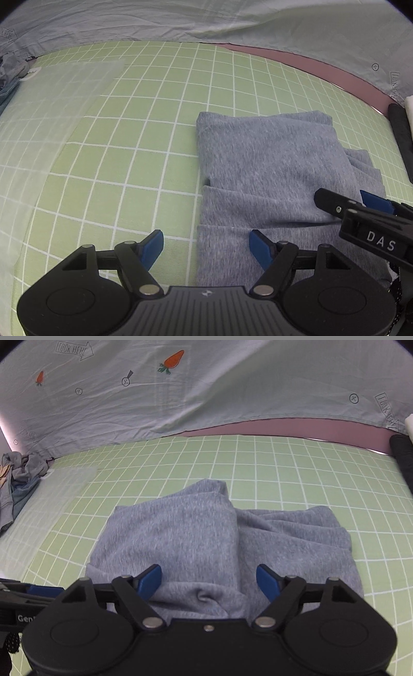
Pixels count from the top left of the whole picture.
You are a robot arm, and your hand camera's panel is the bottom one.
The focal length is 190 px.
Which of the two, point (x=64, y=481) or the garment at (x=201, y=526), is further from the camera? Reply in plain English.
Of point (x=64, y=481) and the garment at (x=201, y=526), the one sitting further away is point (x=64, y=481).

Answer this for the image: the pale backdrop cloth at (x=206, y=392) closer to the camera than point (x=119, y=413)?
yep

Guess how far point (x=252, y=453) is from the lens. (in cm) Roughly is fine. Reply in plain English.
Point (x=252, y=453) is at a depth of 36 centimeters.

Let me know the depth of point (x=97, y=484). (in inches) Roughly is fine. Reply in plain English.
Point (x=97, y=484) has a depth from the camera of 14 inches.

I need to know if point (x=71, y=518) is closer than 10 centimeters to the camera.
nope

